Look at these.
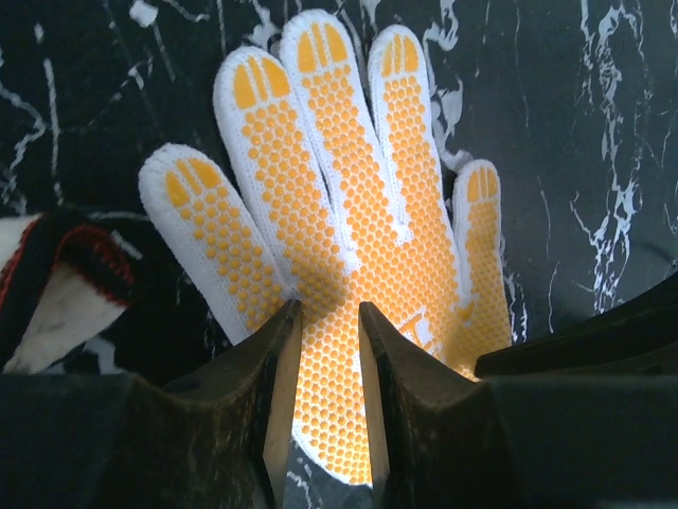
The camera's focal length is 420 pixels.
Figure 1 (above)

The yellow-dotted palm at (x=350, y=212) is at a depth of 6.1 in.
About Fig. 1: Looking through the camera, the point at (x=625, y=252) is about 11.6 in away.
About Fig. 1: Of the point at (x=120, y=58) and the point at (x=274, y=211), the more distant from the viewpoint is the point at (x=274, y=211).
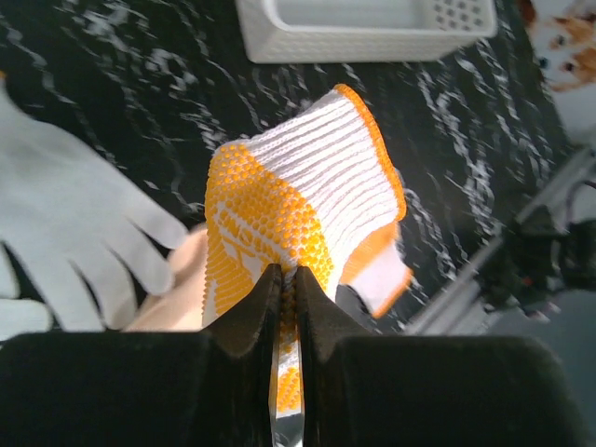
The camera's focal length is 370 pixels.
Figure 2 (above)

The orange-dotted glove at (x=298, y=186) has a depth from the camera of 6.0 in.
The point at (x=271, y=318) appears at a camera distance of 3.6 in.
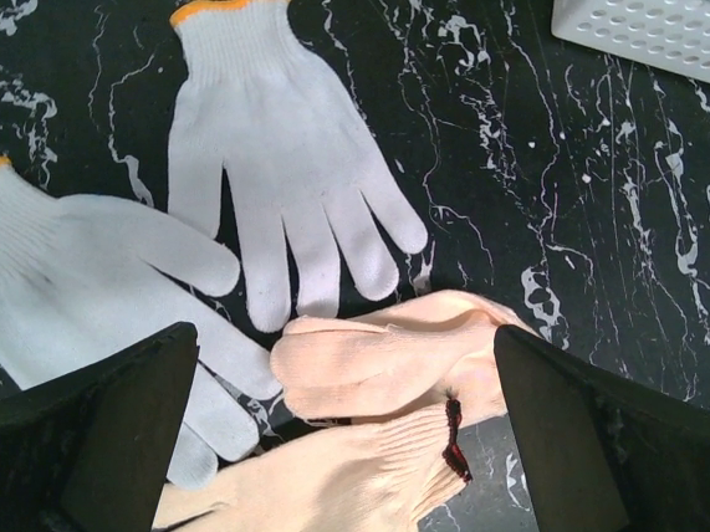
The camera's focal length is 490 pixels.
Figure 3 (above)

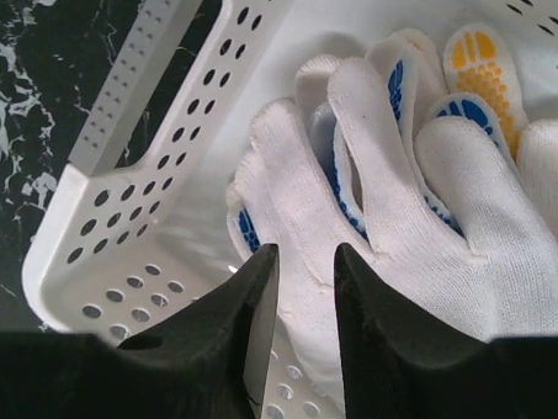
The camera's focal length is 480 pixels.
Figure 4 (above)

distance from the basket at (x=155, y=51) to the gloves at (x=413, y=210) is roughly 4.3 in
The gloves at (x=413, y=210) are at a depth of 7.1 in.
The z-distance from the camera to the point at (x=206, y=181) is 10.2 in.
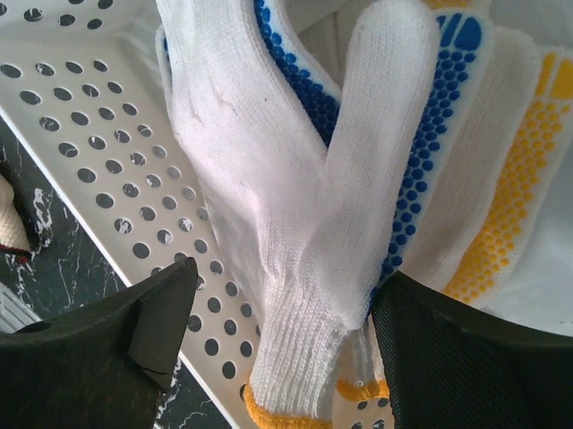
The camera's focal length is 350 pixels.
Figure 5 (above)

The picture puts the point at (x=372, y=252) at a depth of 4.1 in.
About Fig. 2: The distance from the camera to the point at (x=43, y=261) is 11.0 in.
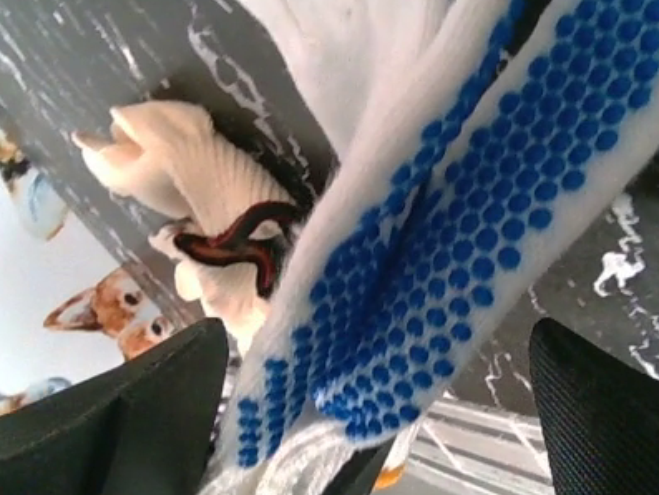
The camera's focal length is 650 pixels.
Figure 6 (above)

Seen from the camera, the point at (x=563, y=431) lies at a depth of 4.7 in.
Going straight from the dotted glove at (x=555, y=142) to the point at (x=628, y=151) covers 0.4 in.
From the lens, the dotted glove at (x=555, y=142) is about 3.7 in away.
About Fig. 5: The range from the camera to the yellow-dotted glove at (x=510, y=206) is 5.6 in.
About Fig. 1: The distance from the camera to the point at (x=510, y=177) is 8.3 in.
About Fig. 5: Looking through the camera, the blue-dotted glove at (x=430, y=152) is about 4.0 in away.
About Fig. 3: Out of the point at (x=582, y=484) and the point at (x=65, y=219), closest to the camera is the point at (x=582, y=484).
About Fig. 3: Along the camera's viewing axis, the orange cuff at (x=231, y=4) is 12.3 in out.
